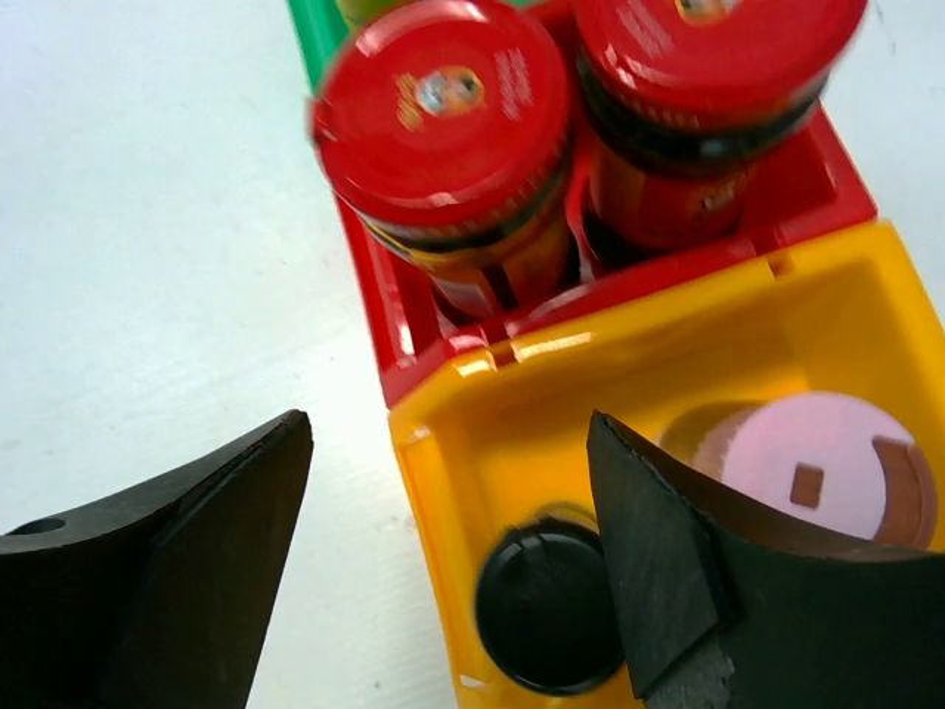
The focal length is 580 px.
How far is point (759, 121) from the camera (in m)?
0.137
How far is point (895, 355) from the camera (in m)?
0.172
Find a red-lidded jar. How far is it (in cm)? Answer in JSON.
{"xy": [440, 133], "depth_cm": 13.9}
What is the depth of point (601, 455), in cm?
13.8
